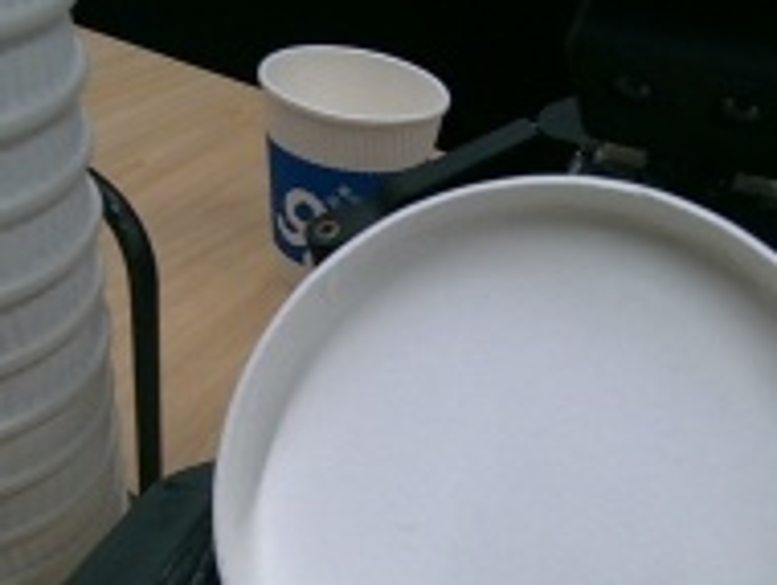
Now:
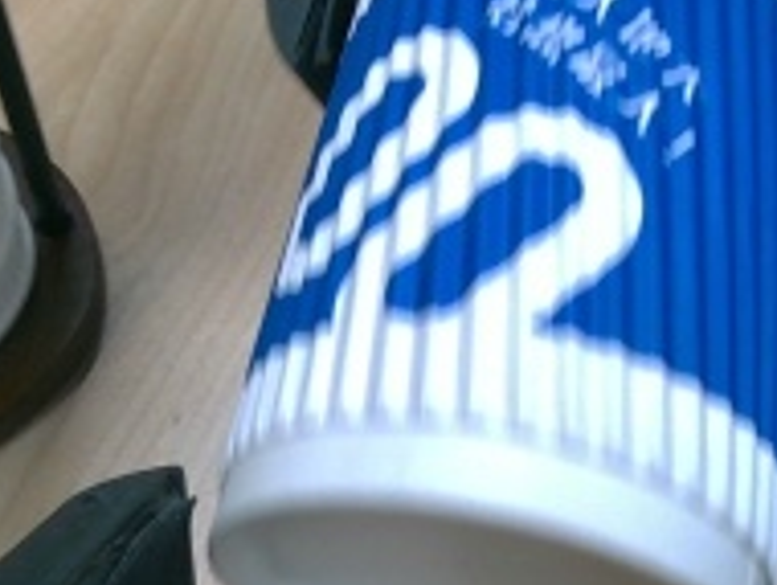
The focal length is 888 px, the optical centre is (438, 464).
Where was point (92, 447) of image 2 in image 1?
out of view
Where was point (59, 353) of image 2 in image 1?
out of view
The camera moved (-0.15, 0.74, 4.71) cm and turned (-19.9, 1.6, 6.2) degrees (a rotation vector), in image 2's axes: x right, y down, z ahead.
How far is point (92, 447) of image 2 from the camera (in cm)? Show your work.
Same point in image 1: out of view, so can't triangulate
Depth ≈ 19.8 cm
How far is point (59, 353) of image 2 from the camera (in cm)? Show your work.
Same point in image 1: out of view, so can't triangulate
Depth ≈ 19.8 cm
